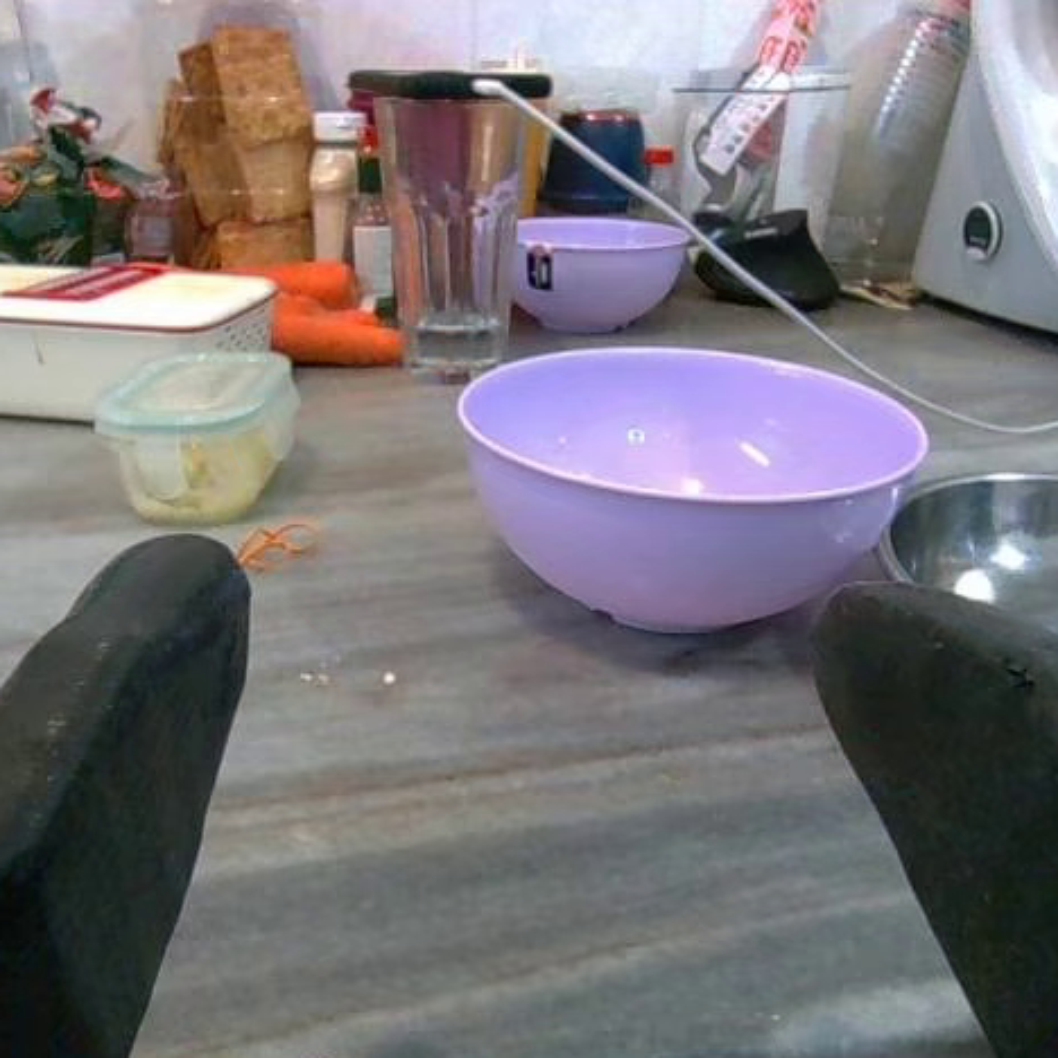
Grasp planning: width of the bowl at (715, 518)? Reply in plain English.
I'd estimate 116 millimeters.

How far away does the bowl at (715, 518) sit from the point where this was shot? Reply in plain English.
Its depth is about 226 millimeters.

